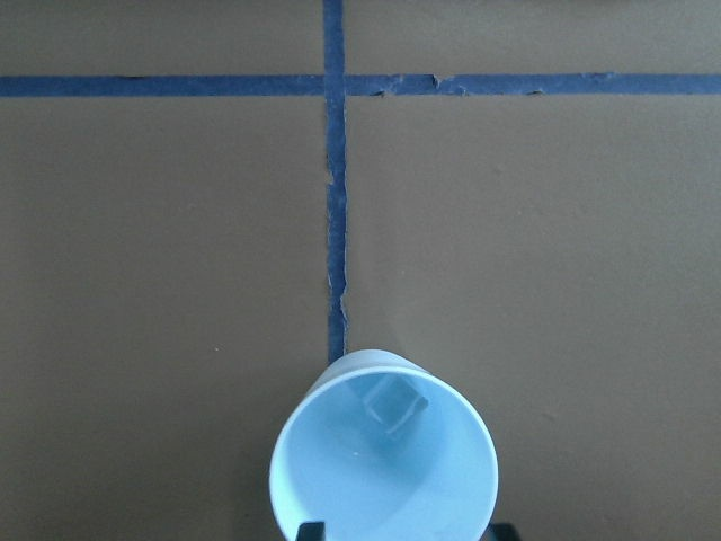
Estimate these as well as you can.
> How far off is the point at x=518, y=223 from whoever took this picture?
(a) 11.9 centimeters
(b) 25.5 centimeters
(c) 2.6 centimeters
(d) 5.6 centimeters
(b)
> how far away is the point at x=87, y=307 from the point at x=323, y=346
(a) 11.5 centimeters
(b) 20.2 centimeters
(a)
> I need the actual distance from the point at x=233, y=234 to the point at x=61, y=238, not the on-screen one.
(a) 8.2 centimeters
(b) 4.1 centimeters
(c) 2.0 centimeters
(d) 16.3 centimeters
(a)
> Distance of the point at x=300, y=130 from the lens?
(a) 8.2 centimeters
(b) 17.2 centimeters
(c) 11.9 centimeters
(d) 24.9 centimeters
(d)
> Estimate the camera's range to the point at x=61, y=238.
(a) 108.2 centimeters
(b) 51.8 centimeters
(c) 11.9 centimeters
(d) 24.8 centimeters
(d)
